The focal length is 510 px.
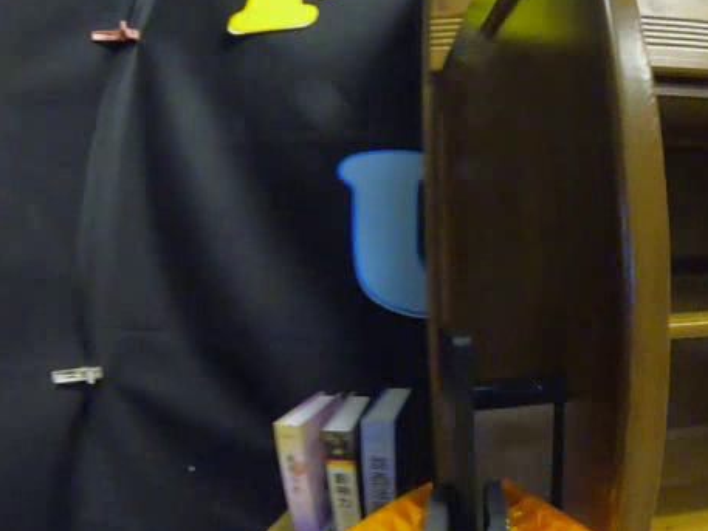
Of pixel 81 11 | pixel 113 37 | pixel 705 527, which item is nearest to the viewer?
pixel 705 527

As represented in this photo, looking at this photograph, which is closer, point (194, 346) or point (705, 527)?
point (705, 527)

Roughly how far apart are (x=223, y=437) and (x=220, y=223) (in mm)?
469

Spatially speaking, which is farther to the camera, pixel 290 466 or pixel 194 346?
pixel 194 346

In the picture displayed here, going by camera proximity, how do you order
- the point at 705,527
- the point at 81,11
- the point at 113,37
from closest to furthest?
the point at 705,527, the point at 81,11, the point at 113,37

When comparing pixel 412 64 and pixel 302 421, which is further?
pixel 412 64

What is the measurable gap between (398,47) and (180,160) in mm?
489

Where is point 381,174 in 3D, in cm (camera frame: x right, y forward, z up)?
(4.7, 88.2, 18.7)

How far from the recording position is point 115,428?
33.67 inches

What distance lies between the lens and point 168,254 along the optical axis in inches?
35.86

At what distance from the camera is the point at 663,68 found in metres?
0.333

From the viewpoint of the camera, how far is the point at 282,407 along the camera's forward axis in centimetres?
91.0

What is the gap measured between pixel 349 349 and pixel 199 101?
0.617 m

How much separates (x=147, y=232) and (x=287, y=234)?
0.283 m

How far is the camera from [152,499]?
875mm

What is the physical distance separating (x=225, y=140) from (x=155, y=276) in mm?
320

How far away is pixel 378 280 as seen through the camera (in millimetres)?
903

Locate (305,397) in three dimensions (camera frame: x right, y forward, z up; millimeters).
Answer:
(-98, 903, -279)

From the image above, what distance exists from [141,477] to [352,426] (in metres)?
0.609

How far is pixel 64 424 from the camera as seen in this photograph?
73.7cm

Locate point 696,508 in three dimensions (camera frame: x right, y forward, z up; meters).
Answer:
(0.427, 0.467, -0.383)

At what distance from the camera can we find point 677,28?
0.325 metres

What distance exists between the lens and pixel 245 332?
0.908 meters
